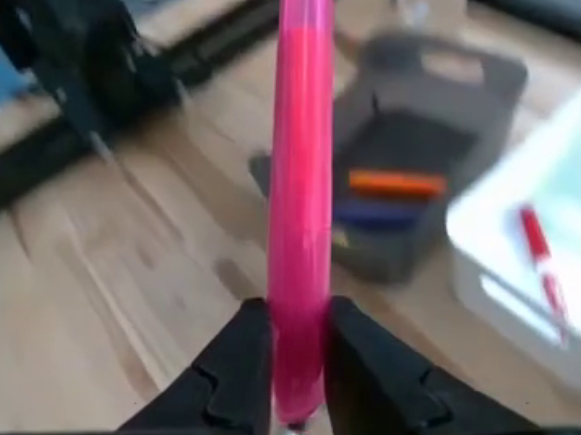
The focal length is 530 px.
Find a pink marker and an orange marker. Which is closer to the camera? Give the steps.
Pink marker: at (302, 132), depth: about 9.5 cm
Orange marker: at (367, 180), depth: about 45.1 cm
Depths: 9.5 < 45.1
Closer: pink marker
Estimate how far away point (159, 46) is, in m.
0.648
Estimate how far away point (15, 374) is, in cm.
43.7
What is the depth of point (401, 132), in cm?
48.8
